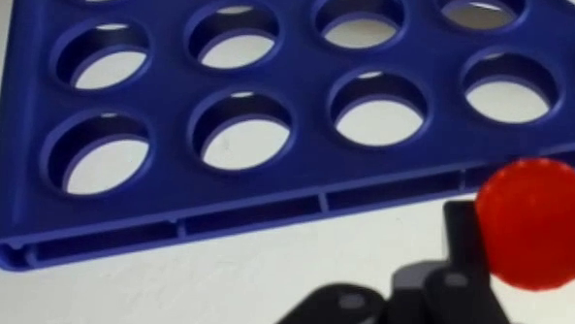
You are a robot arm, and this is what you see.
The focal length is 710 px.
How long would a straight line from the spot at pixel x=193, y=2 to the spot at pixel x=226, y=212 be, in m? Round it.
0.07m.
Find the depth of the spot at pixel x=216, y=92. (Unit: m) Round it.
0.19m.
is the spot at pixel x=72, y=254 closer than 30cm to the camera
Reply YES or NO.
YES.
